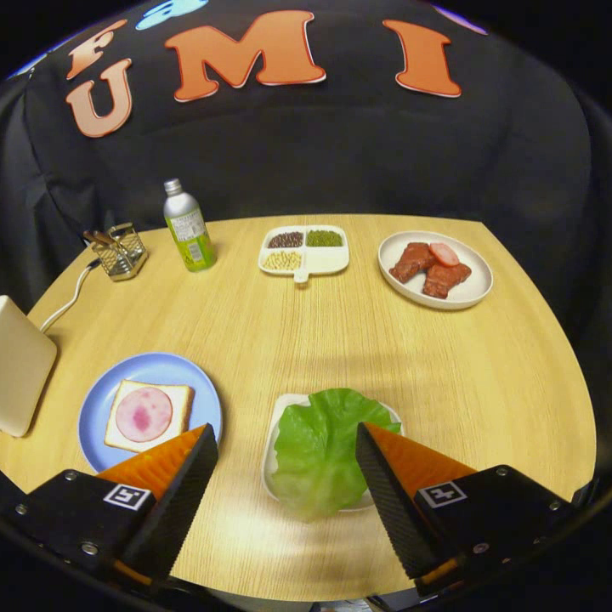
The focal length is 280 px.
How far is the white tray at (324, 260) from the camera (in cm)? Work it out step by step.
True span ≈ 16.0 cm
Edges: (259, 254), (348, 254)
Span in the image = 348 - 259 = 89 px
Depth = focal length × true span / span in the image = 280 × 16.0 / 89 = 50.3 cm
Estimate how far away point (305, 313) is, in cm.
39.9
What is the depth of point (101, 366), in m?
0.365
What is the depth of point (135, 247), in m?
0.542
